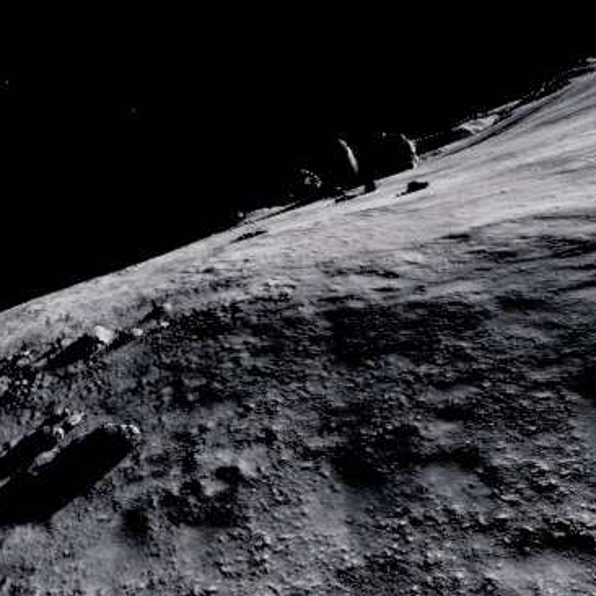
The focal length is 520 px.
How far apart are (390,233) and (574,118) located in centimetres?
4920

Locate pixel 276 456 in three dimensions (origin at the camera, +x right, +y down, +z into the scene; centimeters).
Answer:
(-42, 301, 946)

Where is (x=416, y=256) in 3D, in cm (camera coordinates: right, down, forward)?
(387, -125, 1759)

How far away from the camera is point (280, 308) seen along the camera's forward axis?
1694 cm

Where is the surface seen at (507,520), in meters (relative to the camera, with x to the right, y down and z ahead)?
(2.65, 2.82, 6.26)

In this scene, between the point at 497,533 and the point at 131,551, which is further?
the point at 131,551

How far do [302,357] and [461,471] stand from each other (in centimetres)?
632

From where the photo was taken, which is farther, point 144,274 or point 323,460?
point 144,274

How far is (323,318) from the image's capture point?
49.6 feet

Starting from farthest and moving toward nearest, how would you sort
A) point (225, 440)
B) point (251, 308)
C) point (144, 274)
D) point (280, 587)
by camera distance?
point (144, 274) > point (251, 308) > point (225, 440) > point (280, 587)

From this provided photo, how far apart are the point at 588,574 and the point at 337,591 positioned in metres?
2.89

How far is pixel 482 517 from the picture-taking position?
6.46 meters

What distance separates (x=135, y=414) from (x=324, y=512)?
7236mm

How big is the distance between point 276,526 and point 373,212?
82.5 feet

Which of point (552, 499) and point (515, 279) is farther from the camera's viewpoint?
point (515, 279)

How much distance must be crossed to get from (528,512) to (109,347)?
15843 mm

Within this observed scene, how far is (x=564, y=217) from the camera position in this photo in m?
16.3

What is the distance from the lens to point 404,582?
234 inches

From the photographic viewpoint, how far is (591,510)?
5935 millimetres

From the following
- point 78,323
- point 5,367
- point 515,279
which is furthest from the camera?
point 78,323

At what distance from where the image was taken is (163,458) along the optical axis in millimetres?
10723

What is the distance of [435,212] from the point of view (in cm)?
2360

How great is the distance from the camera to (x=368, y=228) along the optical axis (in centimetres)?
2427
